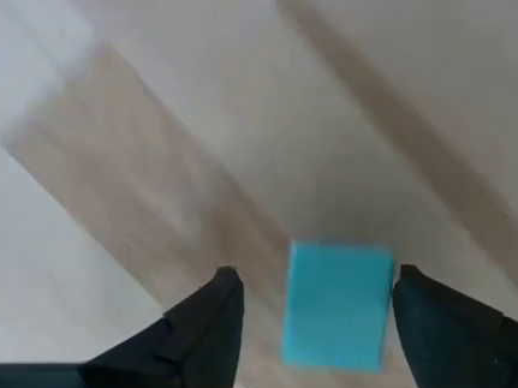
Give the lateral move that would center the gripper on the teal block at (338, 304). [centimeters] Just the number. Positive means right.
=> +0.6
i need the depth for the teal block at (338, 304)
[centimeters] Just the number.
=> 10.9
